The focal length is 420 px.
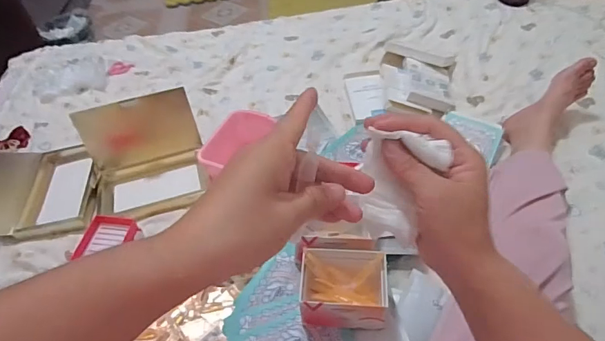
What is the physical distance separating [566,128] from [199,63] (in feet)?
3.006

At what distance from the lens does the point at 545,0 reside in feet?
4.021

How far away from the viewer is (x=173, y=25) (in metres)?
2.517

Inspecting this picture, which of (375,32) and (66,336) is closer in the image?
(66,336)

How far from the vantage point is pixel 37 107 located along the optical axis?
41.82 inches

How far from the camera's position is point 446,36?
1.178 m

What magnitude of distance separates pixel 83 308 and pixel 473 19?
1279 mm

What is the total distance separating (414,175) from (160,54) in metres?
1.110

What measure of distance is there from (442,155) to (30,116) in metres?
1.073

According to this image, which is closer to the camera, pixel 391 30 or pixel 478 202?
pixel 478 202

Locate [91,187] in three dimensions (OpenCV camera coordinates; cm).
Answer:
(-42.3, 3.5, 84.7)

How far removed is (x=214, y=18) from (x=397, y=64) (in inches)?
66.71

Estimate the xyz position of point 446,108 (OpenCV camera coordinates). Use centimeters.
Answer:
(30.9, -13.3, 91.2)

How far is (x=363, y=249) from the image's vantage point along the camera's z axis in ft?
2.000

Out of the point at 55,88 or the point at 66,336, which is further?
the point at 55,88

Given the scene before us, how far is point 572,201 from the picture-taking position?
747 millimetres

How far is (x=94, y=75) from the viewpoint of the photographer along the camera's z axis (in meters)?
1.118

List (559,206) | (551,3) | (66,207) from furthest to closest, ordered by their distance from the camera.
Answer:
(551,3), (66,207), (559,206)

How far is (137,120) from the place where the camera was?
2.770ft

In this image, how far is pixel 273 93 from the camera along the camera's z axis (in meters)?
1.035

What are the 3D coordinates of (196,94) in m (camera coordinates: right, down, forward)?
(-0.266, -0.190, 1.069)

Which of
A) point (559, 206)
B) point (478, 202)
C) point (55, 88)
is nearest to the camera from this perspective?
point (478, 202)

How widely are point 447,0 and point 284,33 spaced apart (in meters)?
0.508
